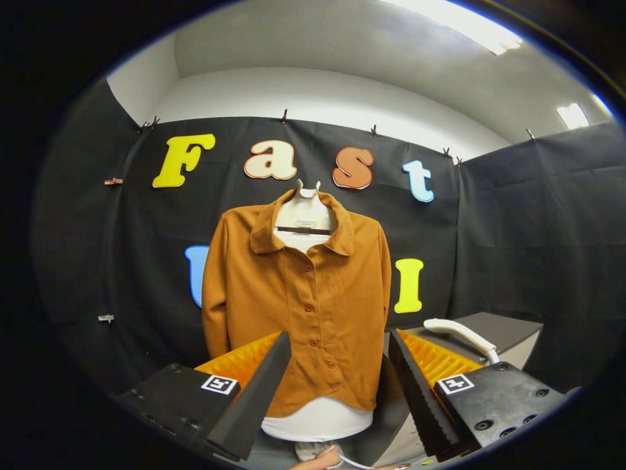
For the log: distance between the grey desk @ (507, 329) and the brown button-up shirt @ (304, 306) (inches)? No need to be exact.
24in
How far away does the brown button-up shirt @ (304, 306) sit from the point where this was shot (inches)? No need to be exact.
17in
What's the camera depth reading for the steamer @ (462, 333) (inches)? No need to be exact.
16in
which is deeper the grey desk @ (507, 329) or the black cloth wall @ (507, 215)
The black cloth wall
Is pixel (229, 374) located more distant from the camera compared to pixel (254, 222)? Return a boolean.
False
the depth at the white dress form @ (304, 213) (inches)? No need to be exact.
19in
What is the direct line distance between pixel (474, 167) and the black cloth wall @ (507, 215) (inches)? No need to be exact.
17in
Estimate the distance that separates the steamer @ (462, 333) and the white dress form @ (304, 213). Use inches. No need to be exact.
21in
